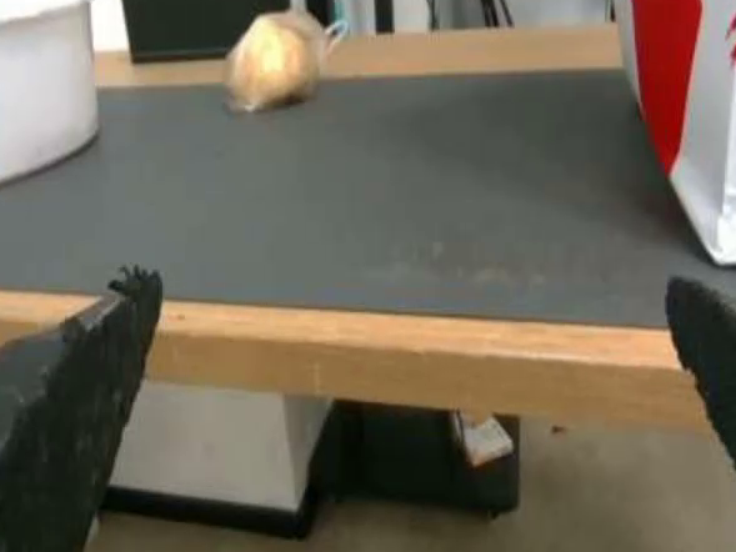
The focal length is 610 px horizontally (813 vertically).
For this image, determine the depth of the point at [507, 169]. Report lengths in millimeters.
412 mm

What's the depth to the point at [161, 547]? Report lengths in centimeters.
130 cm

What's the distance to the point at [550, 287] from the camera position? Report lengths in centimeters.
30 cm

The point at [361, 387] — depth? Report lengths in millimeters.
289 mm

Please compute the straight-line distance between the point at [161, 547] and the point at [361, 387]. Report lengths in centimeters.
117 cm

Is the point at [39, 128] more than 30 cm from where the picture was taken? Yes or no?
yes

